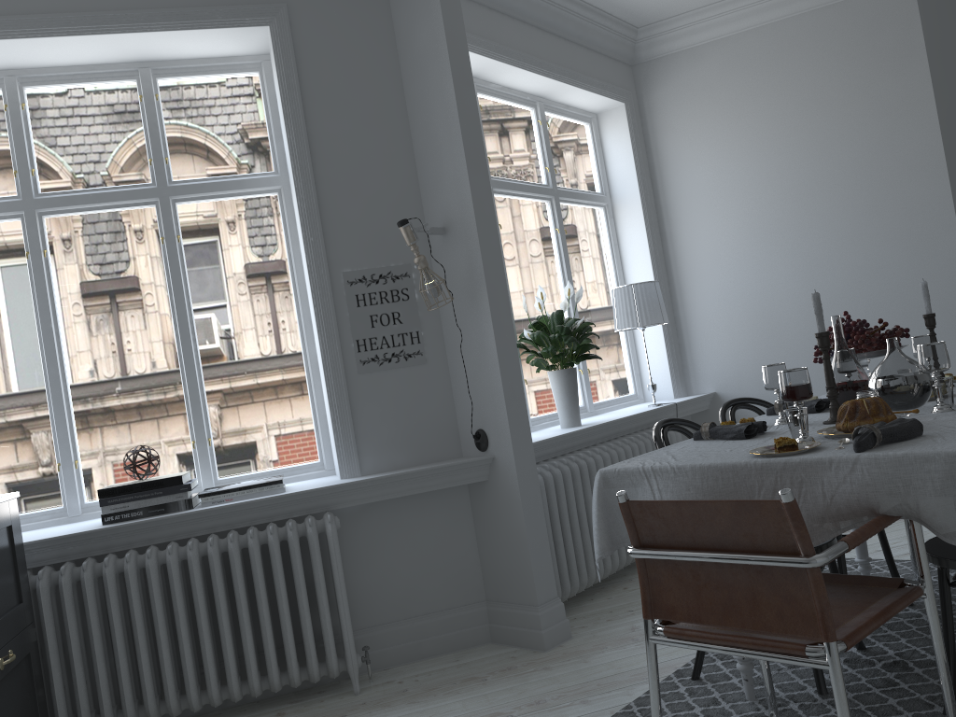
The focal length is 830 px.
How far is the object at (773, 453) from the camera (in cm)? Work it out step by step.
Edge pixels: (750, 451), (820, 447)
True span ≈ 18.8 cm
Span in pixels = √((820 − 750)² + (451 − 447)²) = 70 px
Distance = focal length × true span ÷ span in pixels = 830 × 18.8 ÷ 70 = 222.9 cm
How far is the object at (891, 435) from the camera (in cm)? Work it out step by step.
Edge pixels: (852, 441), (922, 424)
True span ≈ 18.1 cm
Span in pixels = √((922 − 852)² + (441 − 424)²) = 72 px
Distance = focal length × true span ÷ span in pixels = 830 × 18.1 ÷ 72 = 208.7 cm
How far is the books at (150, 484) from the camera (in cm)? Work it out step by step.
Edge pixels: (97, 493), (191, 476)
True span ≈ 39.9 cm
Span in pixels = √((191 − 97)² + (493 − 476)²) = 96 px
Distance = focal length × true span ÷ span in pixels = 830 × 39.9 ÷ 96 = 345.0 cm
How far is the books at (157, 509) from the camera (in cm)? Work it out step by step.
Edge pixels: (101, 517), (198, 499)
True span ≈ 41.3 cm
Span in pixels = √((198 − 101)² + (517 − 499)²) = 99 px
Distance = focal length × true span ÷ span in pixels = 830 × 41.3 ÷ 99 = 346.3 cm
